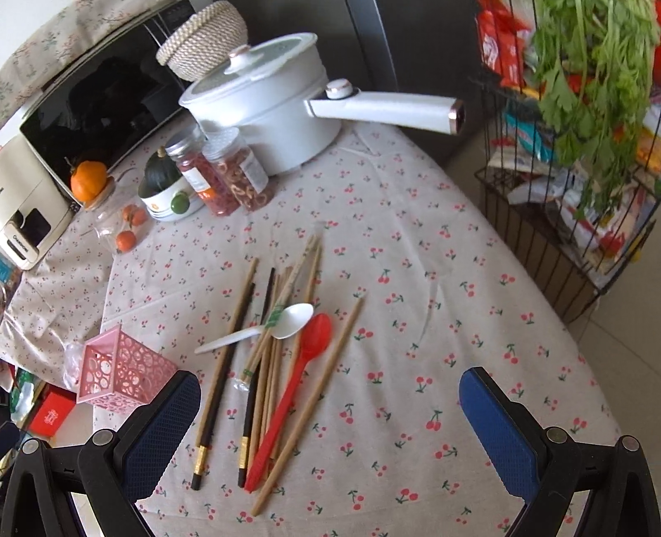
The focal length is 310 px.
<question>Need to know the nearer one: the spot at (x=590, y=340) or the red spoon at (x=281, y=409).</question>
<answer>the red spoon at (x=281, y=409)</answer>
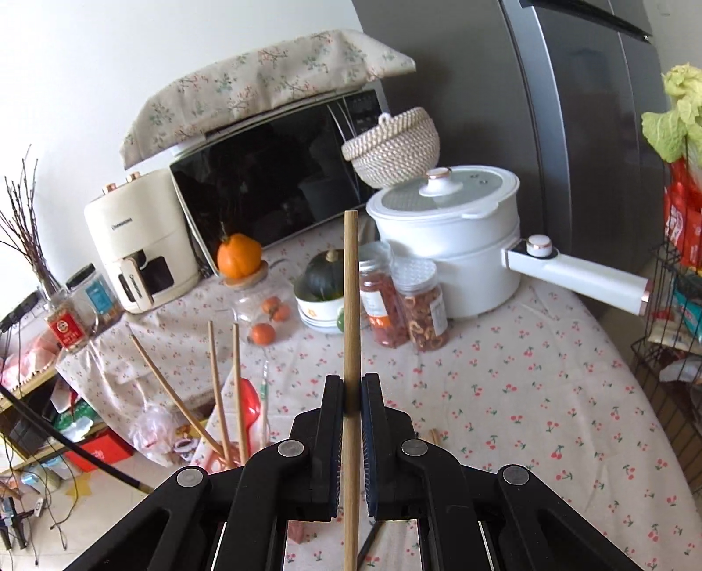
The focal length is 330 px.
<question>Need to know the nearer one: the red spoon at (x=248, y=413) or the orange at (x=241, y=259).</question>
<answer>the red spoon</answer>
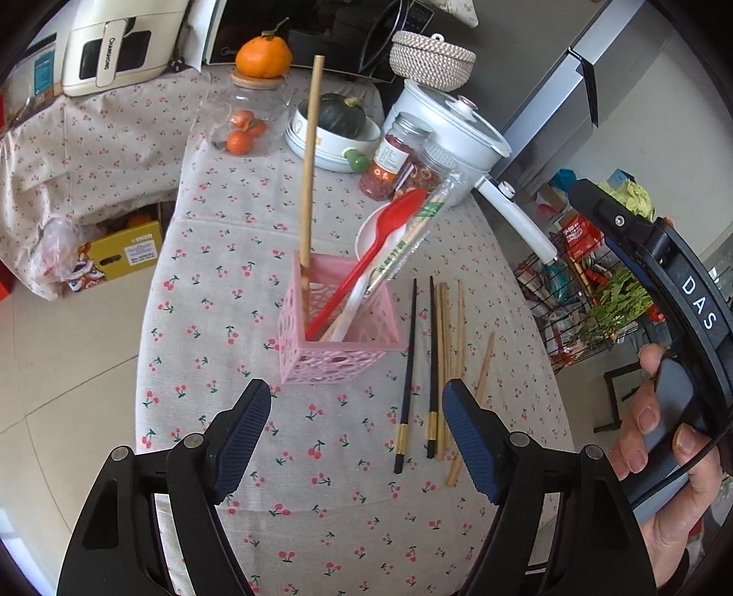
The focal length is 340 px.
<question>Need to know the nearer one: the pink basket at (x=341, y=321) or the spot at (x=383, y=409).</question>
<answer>the pink basket at (x=341, y=321)</answer>
